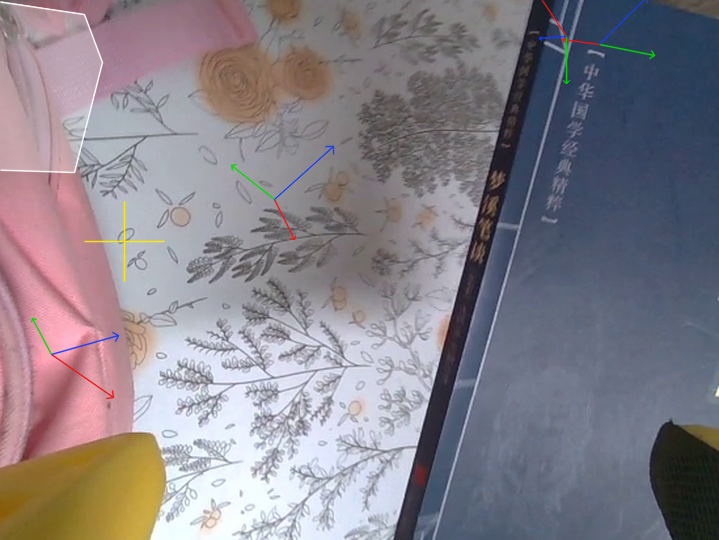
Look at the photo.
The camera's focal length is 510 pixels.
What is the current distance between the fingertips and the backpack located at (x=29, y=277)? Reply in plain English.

The gap from the gripper tips to the backpack located at (x=29, y=277) is around 132 mm.

